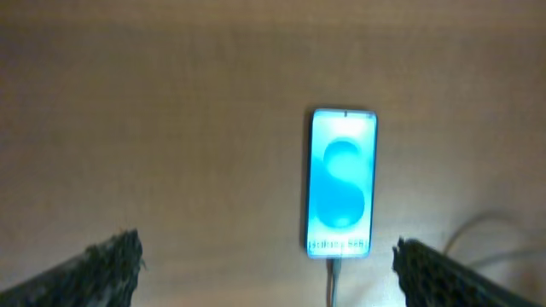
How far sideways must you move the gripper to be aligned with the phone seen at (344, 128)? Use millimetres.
Roughly 76 mm right.

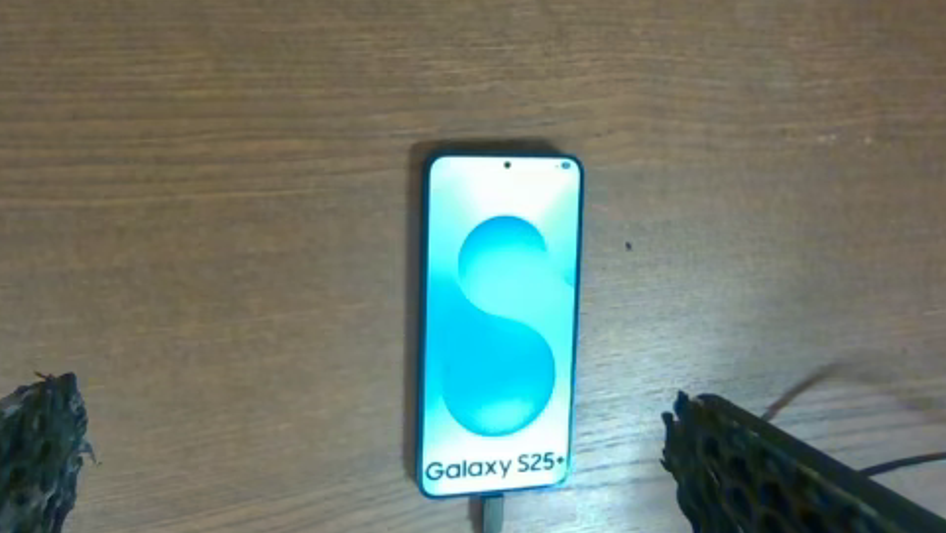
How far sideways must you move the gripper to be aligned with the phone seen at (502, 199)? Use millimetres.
Roughly 52 mm right.

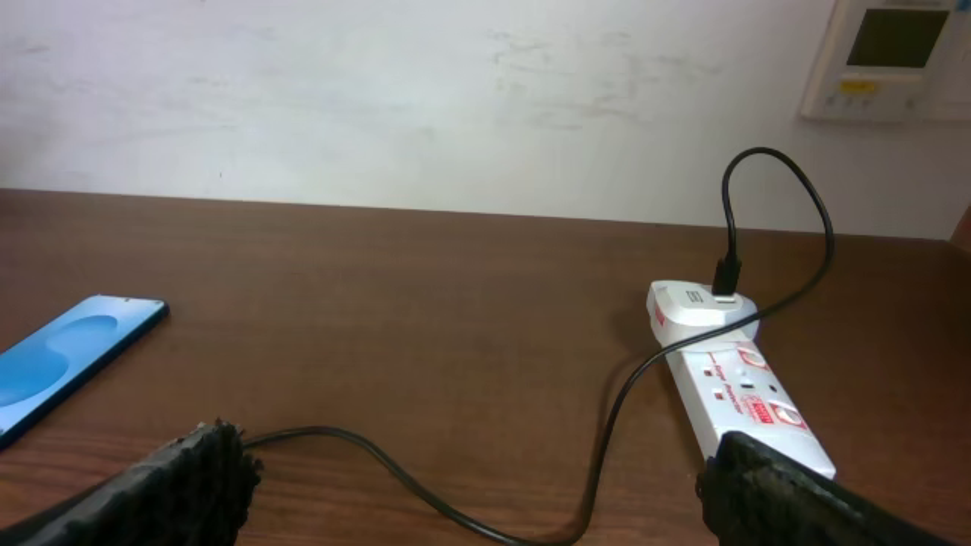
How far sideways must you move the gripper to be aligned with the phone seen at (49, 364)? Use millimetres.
Roughly 307 mm left.

